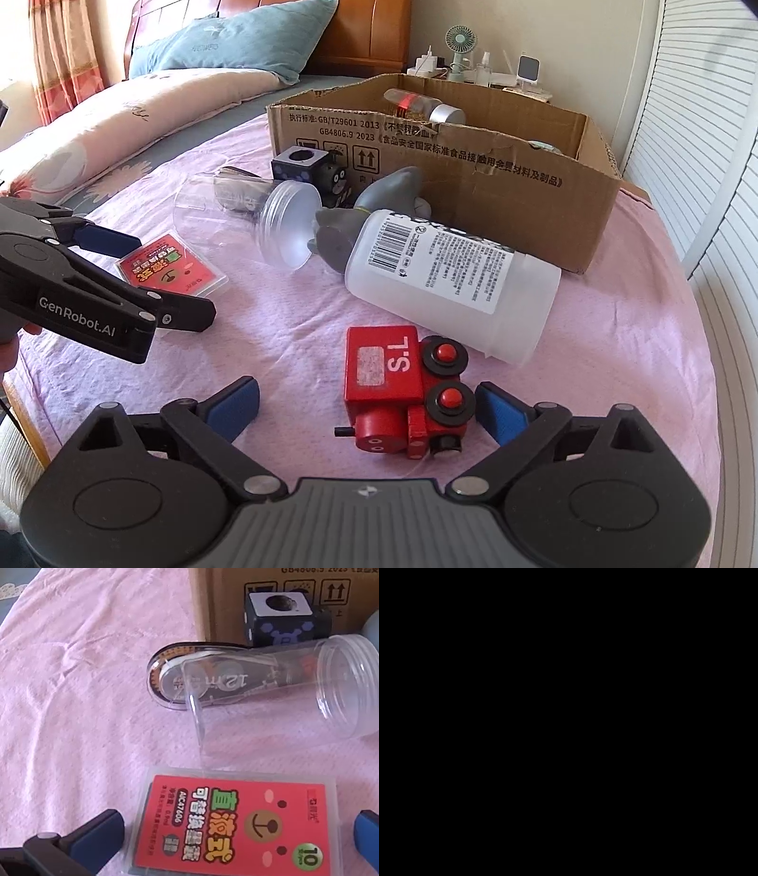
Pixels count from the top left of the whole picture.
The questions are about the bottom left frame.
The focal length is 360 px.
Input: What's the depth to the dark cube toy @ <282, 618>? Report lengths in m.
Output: 0.176 m
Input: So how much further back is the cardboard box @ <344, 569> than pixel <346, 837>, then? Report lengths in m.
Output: 0.048 m
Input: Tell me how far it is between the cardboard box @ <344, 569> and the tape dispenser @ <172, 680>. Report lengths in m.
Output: 0.123 m
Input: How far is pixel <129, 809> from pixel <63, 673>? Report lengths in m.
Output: 0.119 m
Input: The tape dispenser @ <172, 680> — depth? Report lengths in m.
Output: 0.185 m
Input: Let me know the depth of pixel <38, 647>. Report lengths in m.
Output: 0.263 m
